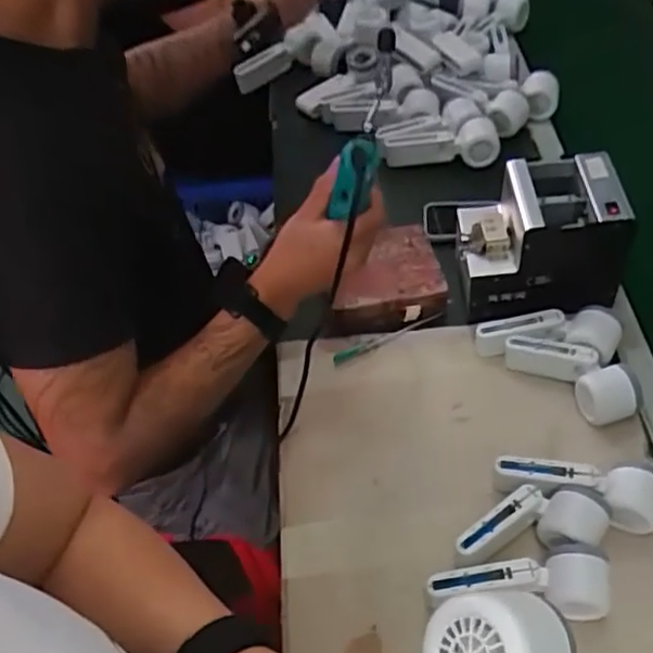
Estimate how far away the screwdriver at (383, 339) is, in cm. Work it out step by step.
Edges: (333, 362), (442, 313)
Real size across the view: about 14.8 cm
Apparent size = sqrt((442 - 333)^2 + (362 - 313)^2) = 120 px
Focal length: about 690 px
Depth = focal length * real size / apparent size = 690 * 14.8 / 120 = 85.1 cm
